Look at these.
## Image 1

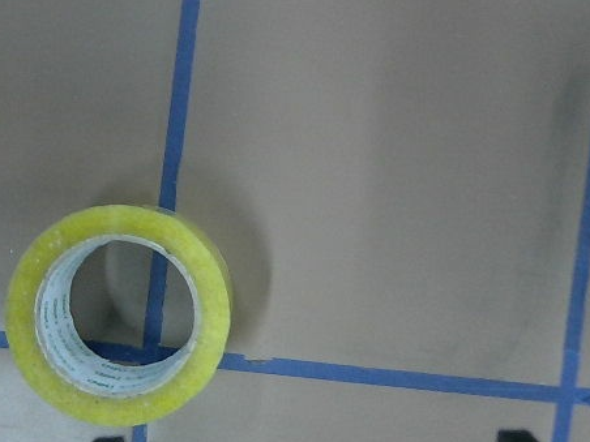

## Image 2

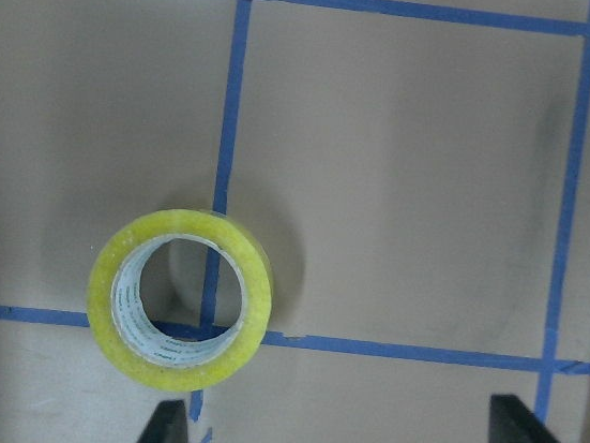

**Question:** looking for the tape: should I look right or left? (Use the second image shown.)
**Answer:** Left.

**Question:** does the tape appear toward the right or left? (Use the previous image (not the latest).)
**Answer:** Left.

